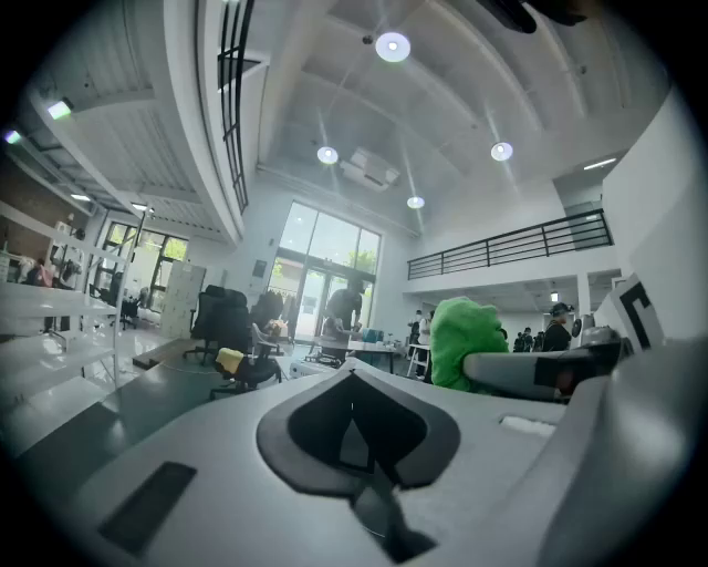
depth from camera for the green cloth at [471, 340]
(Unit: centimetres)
About 12.4 centimetres.
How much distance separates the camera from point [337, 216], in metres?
Around 5.285 metres.
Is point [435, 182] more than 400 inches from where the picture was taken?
No.
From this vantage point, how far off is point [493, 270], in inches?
It's roughly 132.6 inches from the lens.
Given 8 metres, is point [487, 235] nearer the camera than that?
Yes.
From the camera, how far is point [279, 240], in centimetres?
That's 431.1 centimetres.
